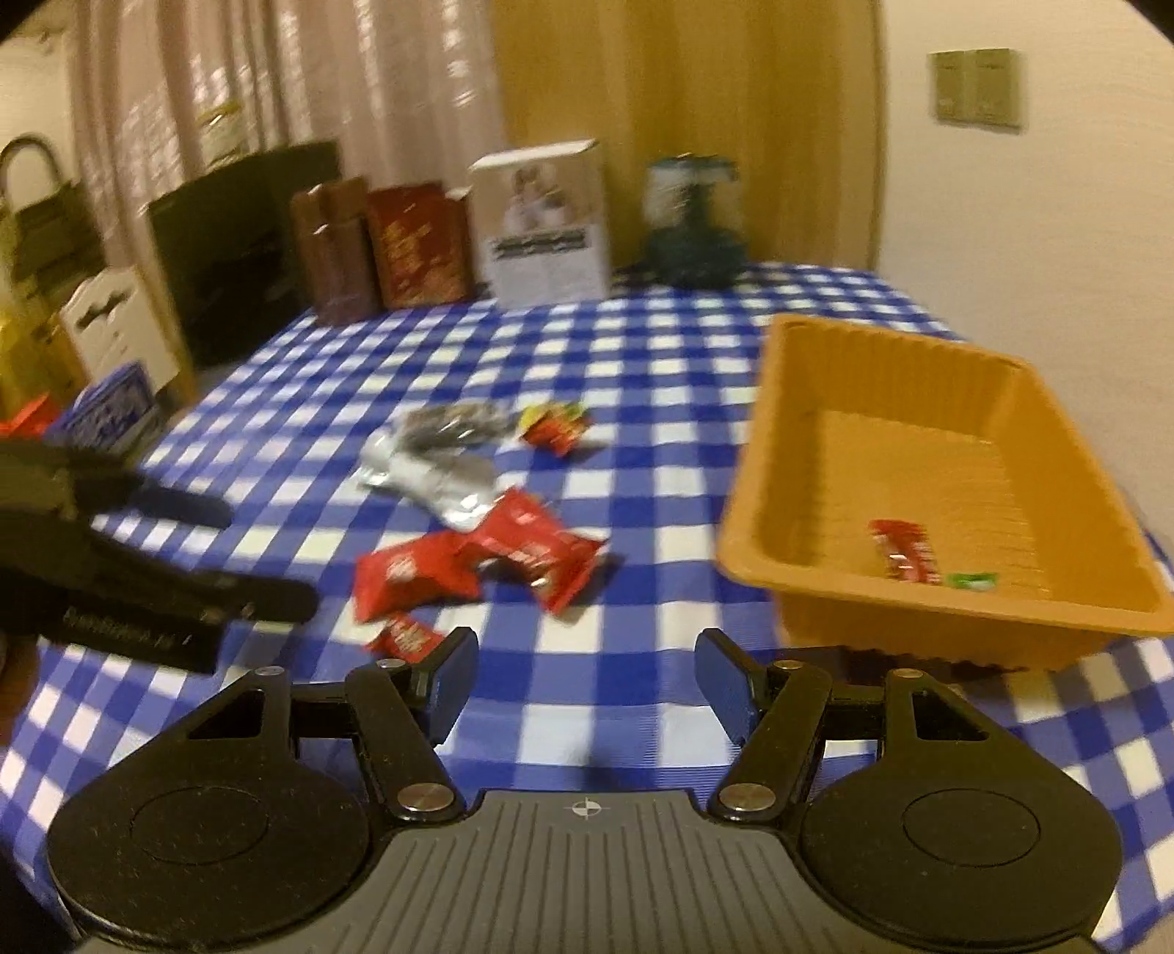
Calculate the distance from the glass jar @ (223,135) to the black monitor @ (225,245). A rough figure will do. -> Roughly 9 in in a straight line.
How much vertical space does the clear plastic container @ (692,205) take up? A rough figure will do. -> It's 6 in tall.
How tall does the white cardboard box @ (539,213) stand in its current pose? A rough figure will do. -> I'd say 7 in.
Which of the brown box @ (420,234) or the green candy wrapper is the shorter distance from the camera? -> the green candy wrapper
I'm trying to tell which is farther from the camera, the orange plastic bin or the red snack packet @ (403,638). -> I'd go with the orange plastic bin.
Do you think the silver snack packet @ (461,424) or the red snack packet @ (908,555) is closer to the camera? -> The red snack packet sits closer.
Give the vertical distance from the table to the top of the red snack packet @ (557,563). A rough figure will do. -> It reaches 1 in.
